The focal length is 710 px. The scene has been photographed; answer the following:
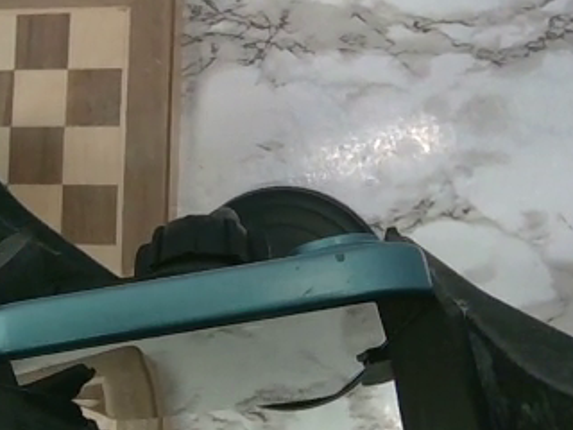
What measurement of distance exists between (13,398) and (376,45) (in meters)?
0.294

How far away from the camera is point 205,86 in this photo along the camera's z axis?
38.1cm

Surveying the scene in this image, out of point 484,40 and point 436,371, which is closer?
point 436,371

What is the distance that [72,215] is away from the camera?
358mm

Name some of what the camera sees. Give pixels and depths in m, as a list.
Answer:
- teal phone [201,294]: 0.098 m

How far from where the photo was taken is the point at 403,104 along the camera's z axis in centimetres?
37.5

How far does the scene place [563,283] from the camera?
0.368 meters

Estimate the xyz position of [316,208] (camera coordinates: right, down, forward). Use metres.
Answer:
(0.014, -0.004, 0.358)

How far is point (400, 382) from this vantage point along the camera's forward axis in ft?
0.437

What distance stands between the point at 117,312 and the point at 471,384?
0.048 m

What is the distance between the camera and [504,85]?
1.222ft

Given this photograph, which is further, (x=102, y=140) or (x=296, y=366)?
(x=102, y=140)

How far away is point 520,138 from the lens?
37.1 centimetres

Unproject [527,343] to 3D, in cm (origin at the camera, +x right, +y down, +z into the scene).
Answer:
(2.9, 1.5, 8.9)

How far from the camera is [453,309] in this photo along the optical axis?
4.01 inches

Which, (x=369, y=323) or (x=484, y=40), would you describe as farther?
(x=484, y=40)

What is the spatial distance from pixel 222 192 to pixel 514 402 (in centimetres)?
30.9
